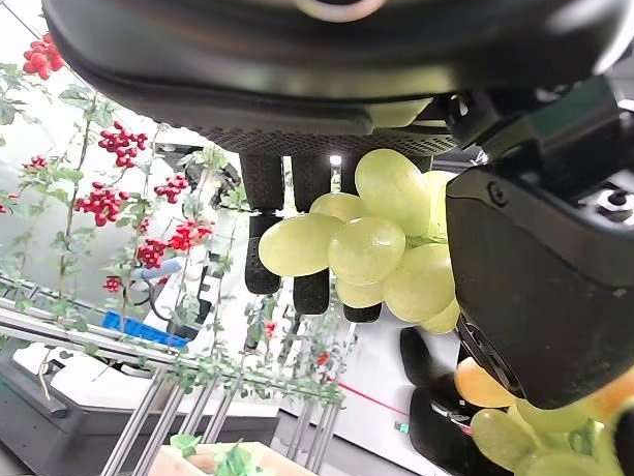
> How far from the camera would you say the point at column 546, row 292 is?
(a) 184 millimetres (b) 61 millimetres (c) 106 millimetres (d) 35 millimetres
b
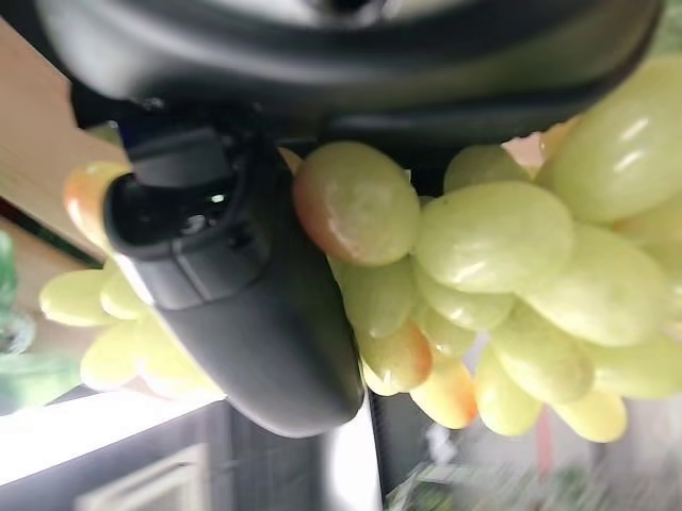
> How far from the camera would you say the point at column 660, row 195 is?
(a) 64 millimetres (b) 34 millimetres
a
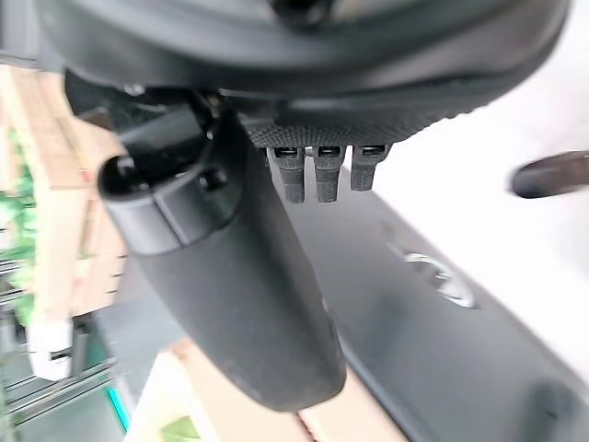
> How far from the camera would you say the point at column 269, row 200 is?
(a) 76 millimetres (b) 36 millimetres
a
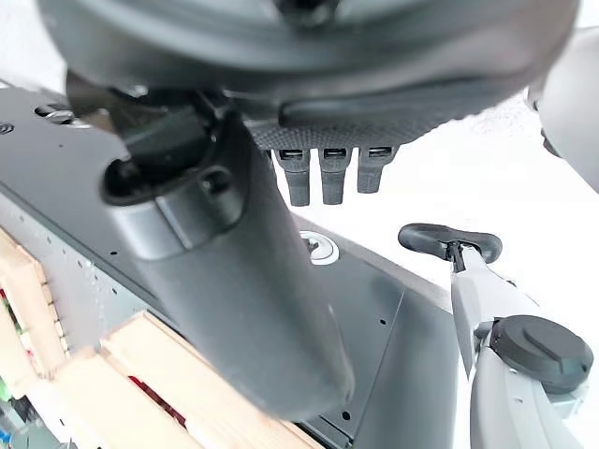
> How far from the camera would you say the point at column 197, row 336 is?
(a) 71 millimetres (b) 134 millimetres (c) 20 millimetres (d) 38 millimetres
a
